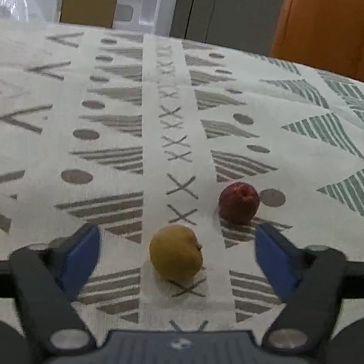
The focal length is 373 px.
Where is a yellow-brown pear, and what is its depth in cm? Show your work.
Location: (176, 252)
Edges: (149, 256), (202, 256)
Apparent span = 202 - 149 = 53 px
Physical span ~ 2.6 cm
Distance from the camera = focal length * physical span / apparent span = 373 * 2.6 / 53 = 18.3 cm
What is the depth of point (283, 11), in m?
0.61
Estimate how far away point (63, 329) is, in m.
0.06
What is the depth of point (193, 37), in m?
1.68
